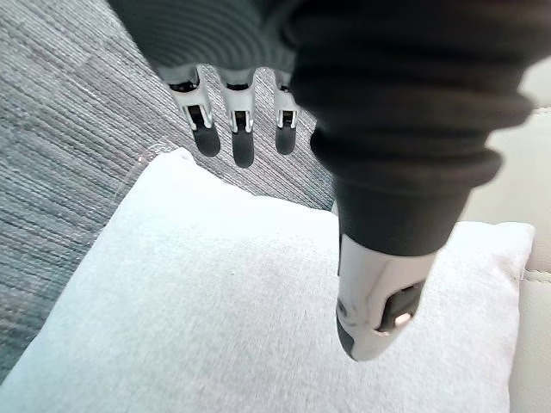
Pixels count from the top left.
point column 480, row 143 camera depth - 51 mm
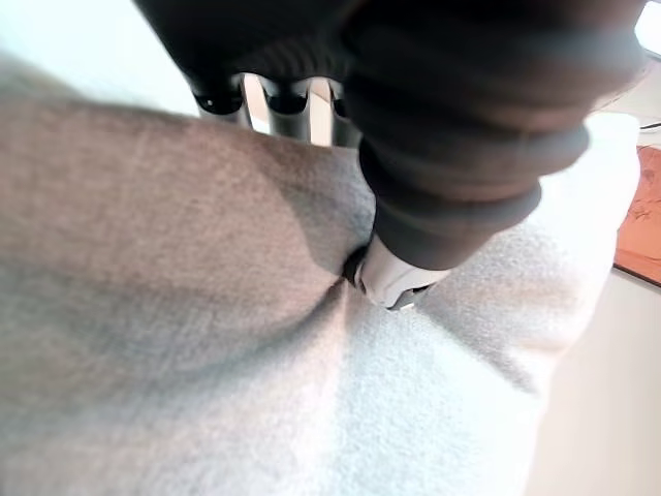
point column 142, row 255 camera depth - 99 mm
